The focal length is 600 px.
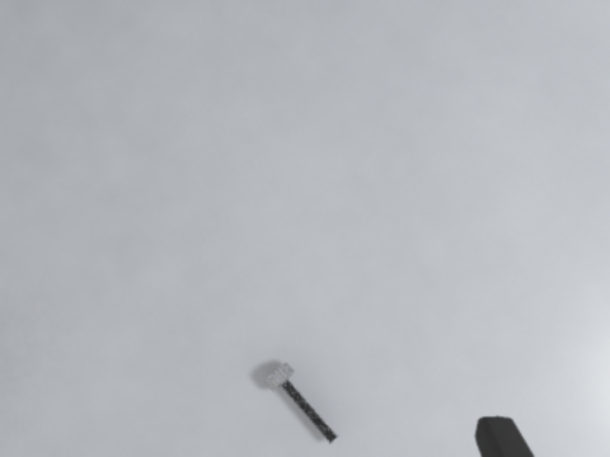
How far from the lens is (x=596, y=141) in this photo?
0.989 ft

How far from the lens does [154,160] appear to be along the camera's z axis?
1.064 feet

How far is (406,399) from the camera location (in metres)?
0.286

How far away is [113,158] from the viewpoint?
32.7 centimetres

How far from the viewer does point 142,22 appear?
343 mm

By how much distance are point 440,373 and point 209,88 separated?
0.631 feet

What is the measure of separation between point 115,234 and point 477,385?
0.651 ft

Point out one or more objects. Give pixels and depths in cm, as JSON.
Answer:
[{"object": "bolt", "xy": [295, 395], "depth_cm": 28.3}]

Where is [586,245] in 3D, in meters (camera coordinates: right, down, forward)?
(0.133, 0.008, 0.292)

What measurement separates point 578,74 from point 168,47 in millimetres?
218

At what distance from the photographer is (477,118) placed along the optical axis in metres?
0.310

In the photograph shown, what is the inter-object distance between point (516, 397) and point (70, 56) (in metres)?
0.301

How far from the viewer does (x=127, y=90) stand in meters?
0.335

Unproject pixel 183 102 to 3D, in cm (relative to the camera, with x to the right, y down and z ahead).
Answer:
(-6.7, -7.0, 32.9)

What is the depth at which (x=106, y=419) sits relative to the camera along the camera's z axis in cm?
29.8
